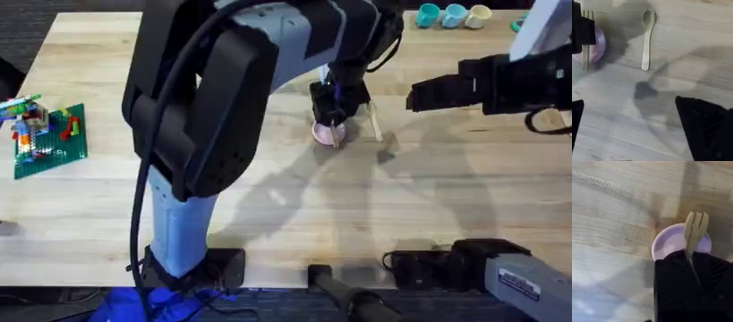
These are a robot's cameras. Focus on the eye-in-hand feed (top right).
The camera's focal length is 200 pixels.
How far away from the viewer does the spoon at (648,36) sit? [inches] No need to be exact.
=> 15 in.
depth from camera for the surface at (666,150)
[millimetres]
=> 389 mm.
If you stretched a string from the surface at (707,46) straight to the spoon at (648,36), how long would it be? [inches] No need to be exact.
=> 4 in.
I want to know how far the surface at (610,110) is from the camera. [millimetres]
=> 397 mm.
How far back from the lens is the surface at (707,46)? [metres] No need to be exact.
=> 0.36 m.
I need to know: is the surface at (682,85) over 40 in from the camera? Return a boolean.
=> False
